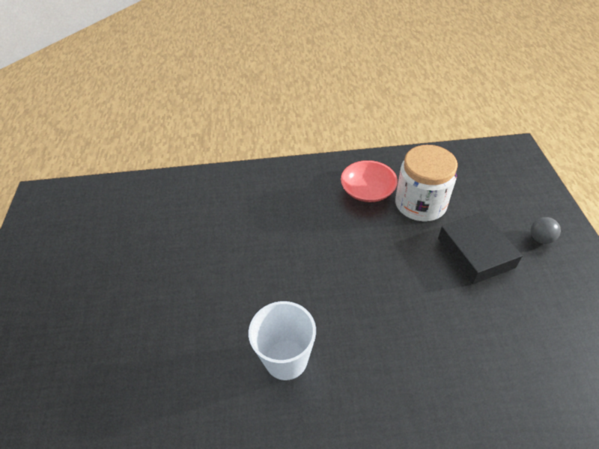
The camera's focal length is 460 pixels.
The z-distance from the camera to the surface at (310,337) is 553 mm.
Of the bowl near (369,181) and the ball near (545,230), the one nearer the lens is the ball.
From the look of it, the cup near (283,338) is 605 mm from the camera.
Of the jar near (426,182) and the surface at (473,379), the camera is closer to the surface at (473,379).
The Euclidean distance from the cup near (283,338) to the jar near (426,182) measures 301 mm.
In this image, the depth of the surface at (476,69) is roughly 2551 mm.
